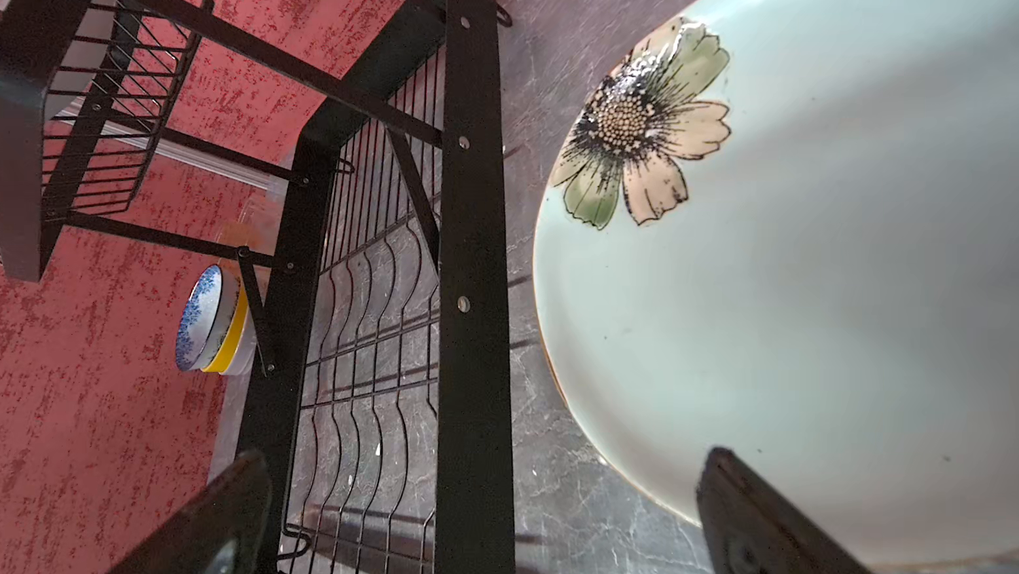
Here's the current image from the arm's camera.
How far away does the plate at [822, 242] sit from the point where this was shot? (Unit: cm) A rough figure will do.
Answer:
About 16 cm from the camera.
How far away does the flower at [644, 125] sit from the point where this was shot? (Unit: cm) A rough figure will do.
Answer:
About 22 cm from the camera.
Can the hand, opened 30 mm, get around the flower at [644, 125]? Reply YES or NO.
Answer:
NO.
